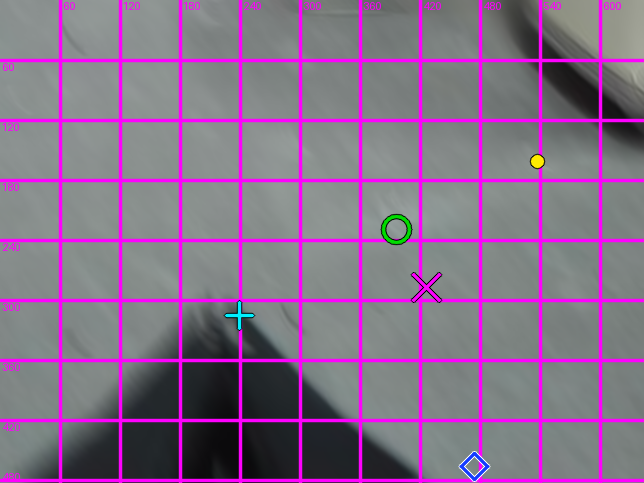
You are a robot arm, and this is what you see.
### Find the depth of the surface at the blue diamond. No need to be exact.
0.26 m

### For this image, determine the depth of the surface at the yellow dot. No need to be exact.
0.38 m

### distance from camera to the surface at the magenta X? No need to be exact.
0.32 m

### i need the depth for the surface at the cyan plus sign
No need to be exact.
0.31 m

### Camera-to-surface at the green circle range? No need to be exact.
0.35 m

